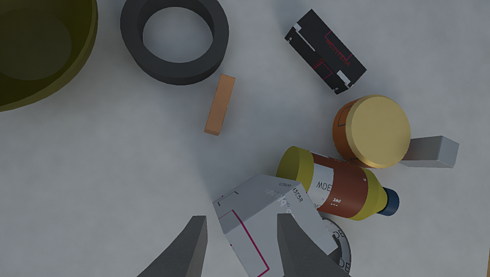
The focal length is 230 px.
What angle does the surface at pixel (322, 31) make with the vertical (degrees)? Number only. 90
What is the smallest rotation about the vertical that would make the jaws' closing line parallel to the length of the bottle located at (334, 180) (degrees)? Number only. 17
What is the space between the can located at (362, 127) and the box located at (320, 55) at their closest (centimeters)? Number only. 1.6
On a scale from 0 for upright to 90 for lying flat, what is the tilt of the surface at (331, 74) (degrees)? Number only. 0
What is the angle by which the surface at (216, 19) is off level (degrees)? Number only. 0
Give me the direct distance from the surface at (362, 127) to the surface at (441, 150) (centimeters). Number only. 8.4
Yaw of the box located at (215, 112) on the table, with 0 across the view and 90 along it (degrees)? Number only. 75
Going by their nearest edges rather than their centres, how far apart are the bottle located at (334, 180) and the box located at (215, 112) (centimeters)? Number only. 7.7
